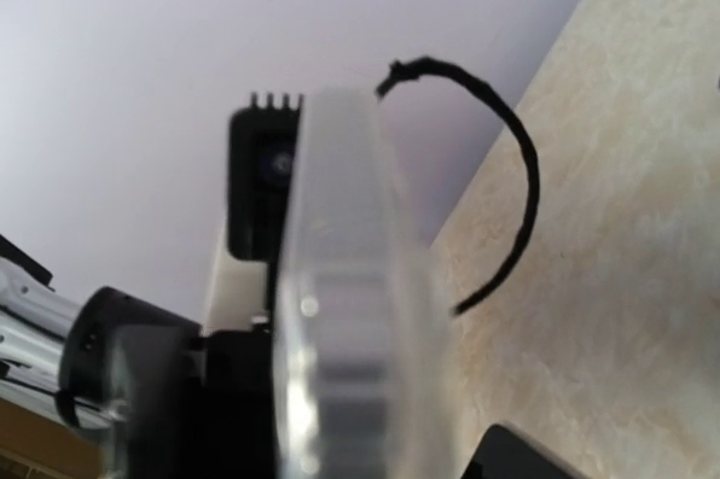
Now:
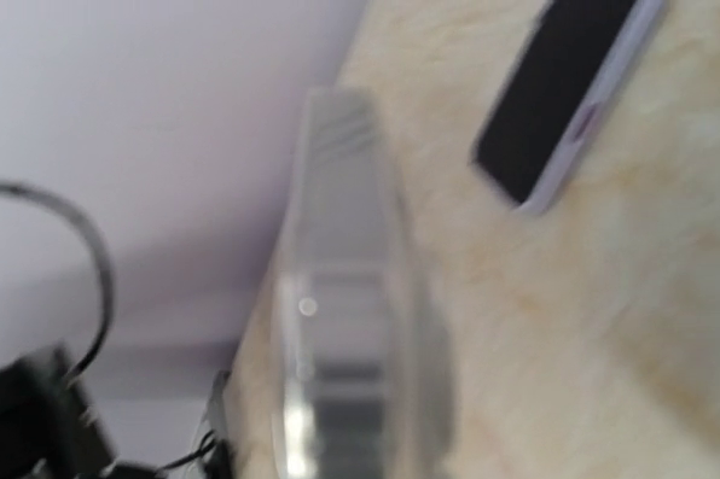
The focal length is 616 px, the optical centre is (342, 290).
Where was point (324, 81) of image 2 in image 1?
[530, 58]
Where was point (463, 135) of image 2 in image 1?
[703, 75]
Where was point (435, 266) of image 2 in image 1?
[669, 182]
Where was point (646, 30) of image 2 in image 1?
out of view
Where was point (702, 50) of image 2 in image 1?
out of view
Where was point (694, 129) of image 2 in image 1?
out of view
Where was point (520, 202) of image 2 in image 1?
out of view
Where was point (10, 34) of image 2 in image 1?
out of view
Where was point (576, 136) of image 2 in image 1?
out of view
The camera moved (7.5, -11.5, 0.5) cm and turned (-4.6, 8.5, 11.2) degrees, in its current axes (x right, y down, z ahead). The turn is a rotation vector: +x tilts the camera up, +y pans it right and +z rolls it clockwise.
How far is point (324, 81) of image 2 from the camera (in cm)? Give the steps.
Same point in image 1: (530, 58)
Lens distortion: too large to triangulate
Depth by eye ≈ 64.9 cm
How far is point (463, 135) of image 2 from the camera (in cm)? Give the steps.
Same point in image 1: (703, 75)
Lens distortion: too large to triangulate
Depth by eye ≈ 37.1 cm
